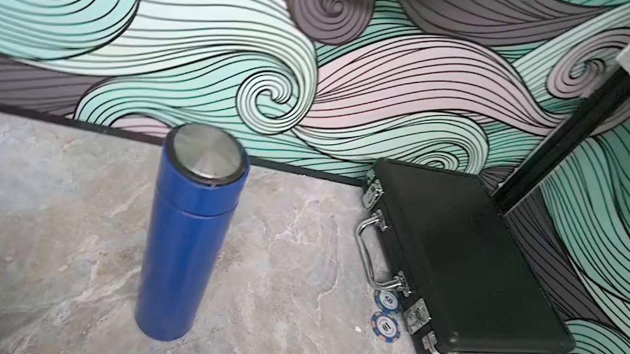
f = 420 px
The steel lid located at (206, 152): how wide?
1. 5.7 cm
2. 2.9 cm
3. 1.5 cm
1.
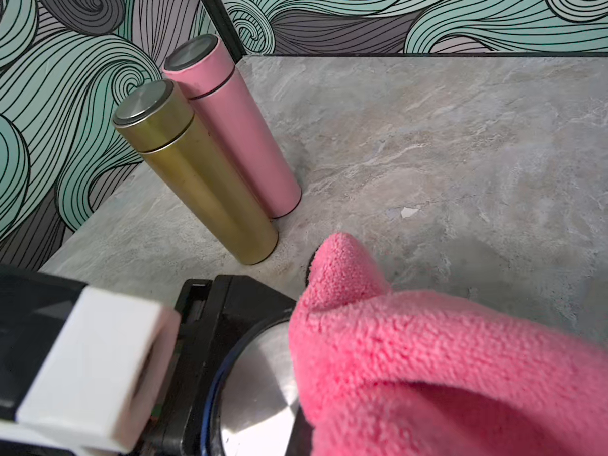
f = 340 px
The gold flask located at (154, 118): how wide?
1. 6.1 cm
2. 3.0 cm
1.
